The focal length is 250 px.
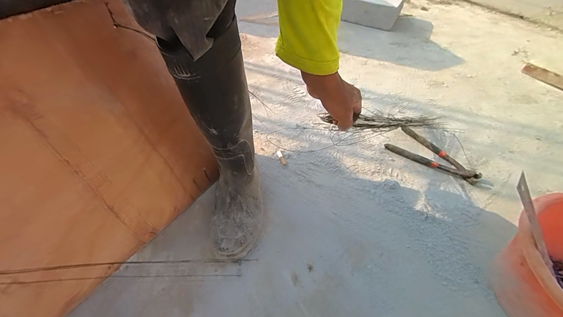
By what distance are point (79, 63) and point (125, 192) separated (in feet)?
0.694

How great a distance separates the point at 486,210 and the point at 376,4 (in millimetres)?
1010

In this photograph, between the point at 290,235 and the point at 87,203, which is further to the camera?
the point at 290,235

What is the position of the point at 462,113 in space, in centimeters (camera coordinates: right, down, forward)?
(55.3, -13.7, 76.8)

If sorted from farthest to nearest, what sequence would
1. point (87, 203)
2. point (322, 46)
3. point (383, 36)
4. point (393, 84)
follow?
point (383, 36), point (393, 84), point (87, 203), point (322, 46)

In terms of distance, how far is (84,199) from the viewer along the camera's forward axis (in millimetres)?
393

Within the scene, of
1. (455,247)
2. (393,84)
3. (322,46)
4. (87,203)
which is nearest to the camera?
(322,46)

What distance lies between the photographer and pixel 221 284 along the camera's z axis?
0.441 metres

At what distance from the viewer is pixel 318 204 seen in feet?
1.807

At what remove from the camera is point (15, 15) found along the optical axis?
1.014 feet

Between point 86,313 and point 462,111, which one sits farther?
point 462,111

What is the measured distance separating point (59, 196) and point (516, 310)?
72.2cm

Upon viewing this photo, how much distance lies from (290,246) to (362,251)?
0.460 feet

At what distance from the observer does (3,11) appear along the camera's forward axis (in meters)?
0.300

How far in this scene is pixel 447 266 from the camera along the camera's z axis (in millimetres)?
466

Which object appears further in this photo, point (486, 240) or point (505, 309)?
point (486, 240)

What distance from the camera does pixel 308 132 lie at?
698 millimetres

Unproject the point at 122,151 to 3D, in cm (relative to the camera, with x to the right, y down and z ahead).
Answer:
(-26.8, -1.2, 42.3)

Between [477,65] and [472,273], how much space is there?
0.832 meters

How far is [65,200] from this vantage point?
0.375m

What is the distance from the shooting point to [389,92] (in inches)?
32.83

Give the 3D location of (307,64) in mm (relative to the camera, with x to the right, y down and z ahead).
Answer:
(37, -133, 354)

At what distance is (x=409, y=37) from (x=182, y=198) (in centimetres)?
114.4
